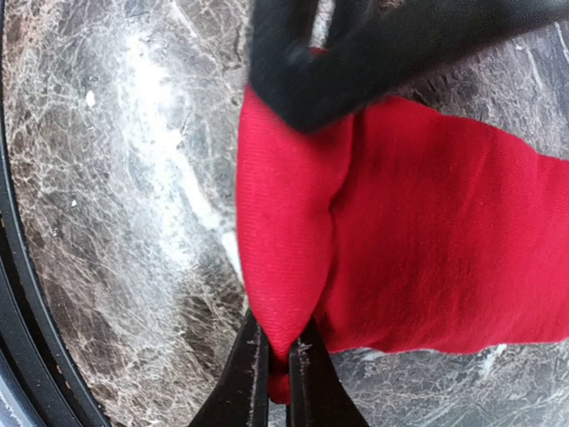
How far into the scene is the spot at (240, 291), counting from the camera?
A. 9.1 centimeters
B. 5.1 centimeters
A
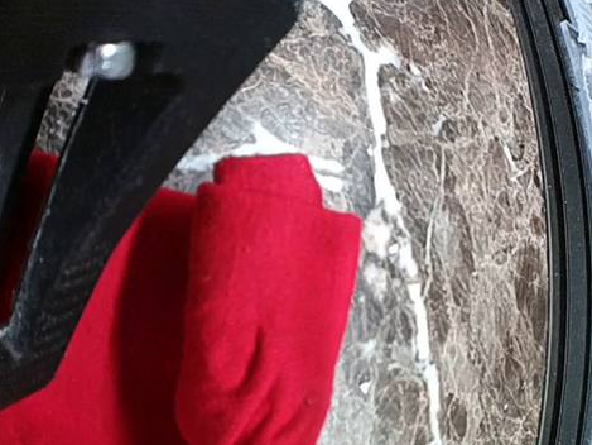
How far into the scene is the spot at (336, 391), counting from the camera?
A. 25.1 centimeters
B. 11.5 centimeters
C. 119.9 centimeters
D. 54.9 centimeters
B
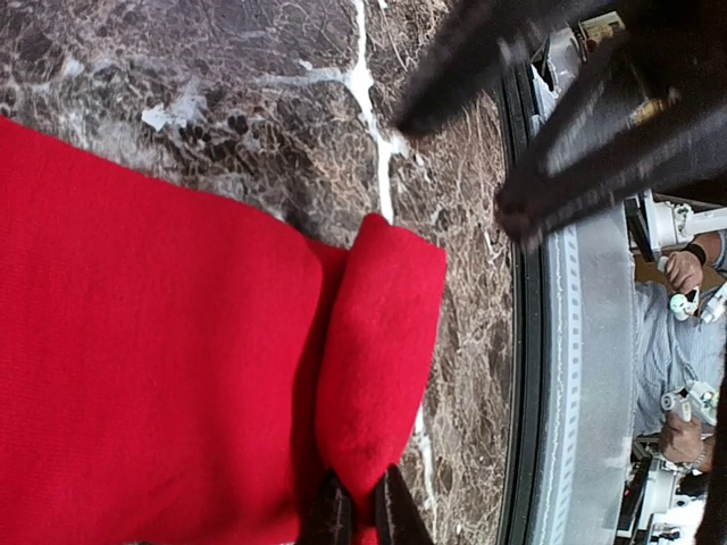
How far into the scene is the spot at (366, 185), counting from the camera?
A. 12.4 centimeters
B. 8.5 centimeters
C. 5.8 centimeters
A
